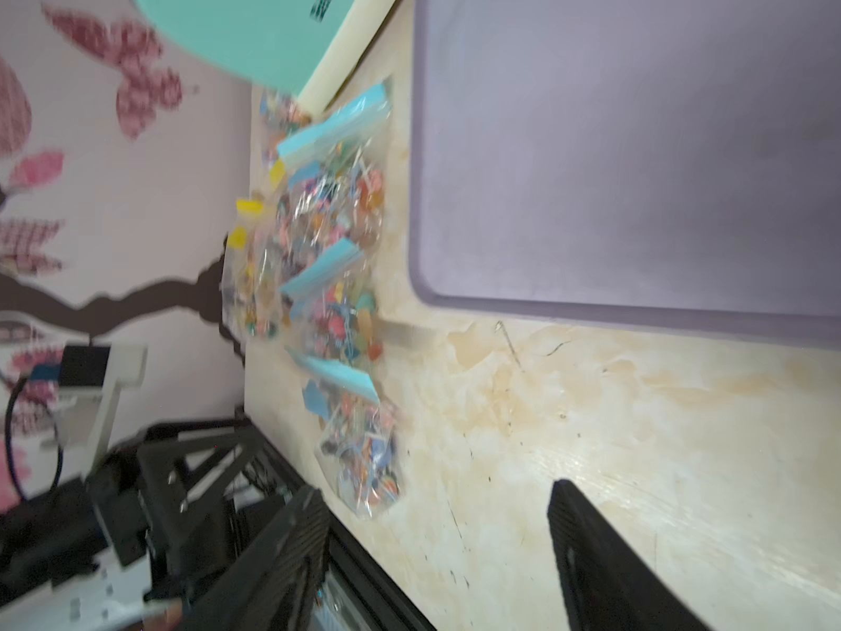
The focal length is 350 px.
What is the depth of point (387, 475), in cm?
33.1
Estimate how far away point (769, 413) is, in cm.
14.4
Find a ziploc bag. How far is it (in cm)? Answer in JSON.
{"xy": [355, 452], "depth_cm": 34.1}
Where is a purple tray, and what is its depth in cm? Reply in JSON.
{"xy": [688, 165], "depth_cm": 16.2}
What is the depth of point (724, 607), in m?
0.155
